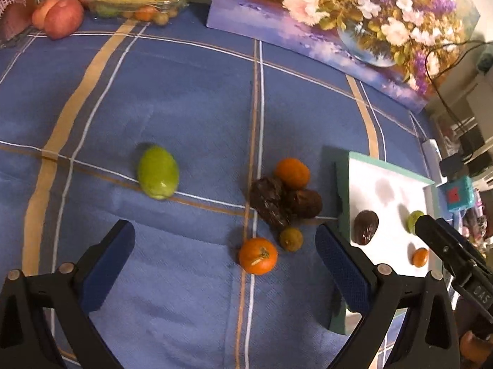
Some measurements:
Passing an item from the spot of the orange at [291, 171] to the spot of the green fruit at [157, 170], which image direction does it move: right or left? Return JSON. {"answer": "left"}
If a crop box centered on the orange at [291, 171] were slid until it was centered on the green fruit at [157, 170], would it slide left or right? Return JSON. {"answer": "left"}
